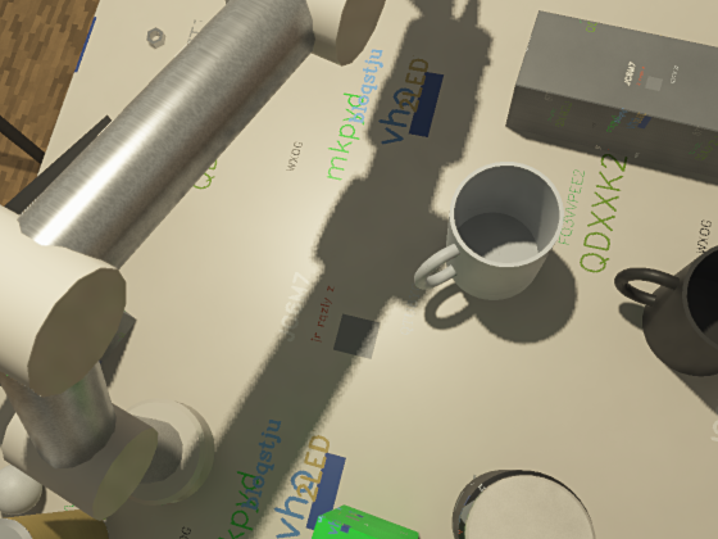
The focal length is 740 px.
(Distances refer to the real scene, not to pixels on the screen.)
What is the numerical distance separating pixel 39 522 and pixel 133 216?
0.992 feet

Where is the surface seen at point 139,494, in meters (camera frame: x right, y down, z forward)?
(-0.180, 0.184, 0.592)

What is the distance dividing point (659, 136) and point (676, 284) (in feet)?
0.45

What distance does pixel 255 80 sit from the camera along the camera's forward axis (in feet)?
1.26

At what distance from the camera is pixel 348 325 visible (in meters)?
0.65

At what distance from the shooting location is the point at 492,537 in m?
0.47

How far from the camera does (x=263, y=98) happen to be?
0.39m

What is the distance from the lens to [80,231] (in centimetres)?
33.0

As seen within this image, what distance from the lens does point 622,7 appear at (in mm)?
706

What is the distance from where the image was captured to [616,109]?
0.60 meters

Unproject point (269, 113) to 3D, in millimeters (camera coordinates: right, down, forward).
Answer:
(-85, -148, 709)

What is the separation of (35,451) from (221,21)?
278mm

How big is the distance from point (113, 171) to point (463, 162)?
0.40 meters

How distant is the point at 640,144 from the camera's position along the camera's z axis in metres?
0.64
